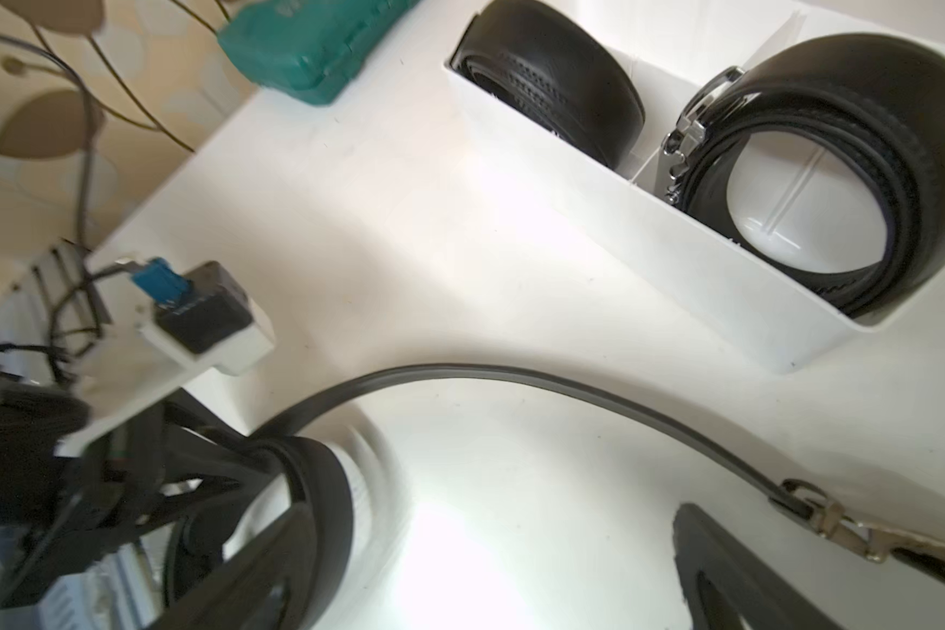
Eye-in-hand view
### How far forward until the jaws are level with the metal buckle at (862,543)? Roughly is fine.
5 cm

### how far is the metal buckle at (862,543) off the gripper centerline, left or right? Roughly is fine.
Right 18 cm

